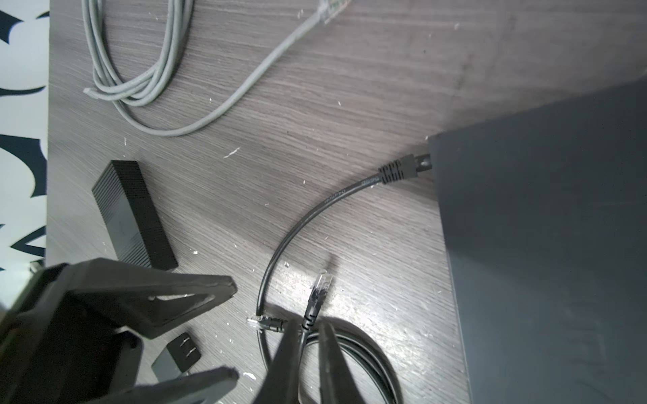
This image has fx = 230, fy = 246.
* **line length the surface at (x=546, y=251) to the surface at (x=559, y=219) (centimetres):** 1.6
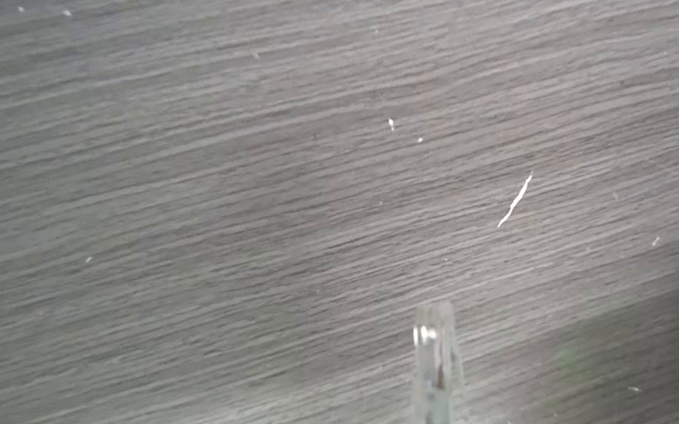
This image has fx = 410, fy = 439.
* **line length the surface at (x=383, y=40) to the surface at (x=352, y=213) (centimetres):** 6.4
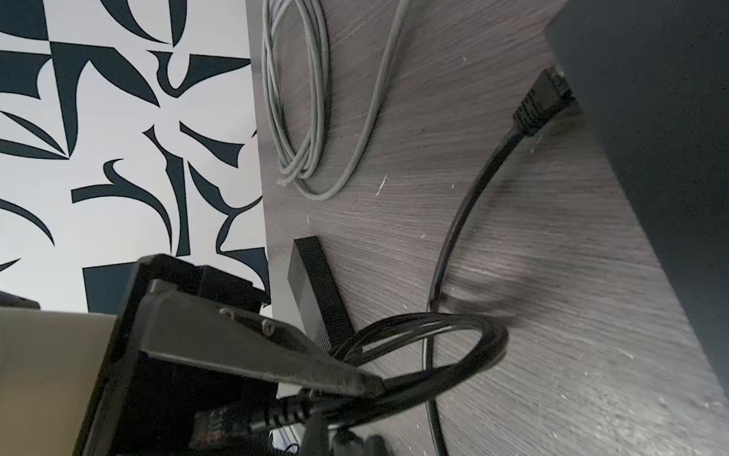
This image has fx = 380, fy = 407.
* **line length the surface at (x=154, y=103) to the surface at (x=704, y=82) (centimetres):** 73.8
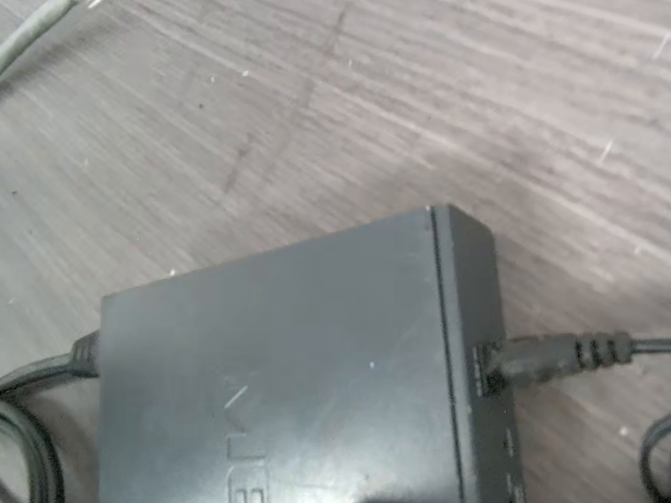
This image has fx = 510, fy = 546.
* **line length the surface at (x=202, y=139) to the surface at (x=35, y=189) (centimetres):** 9.3
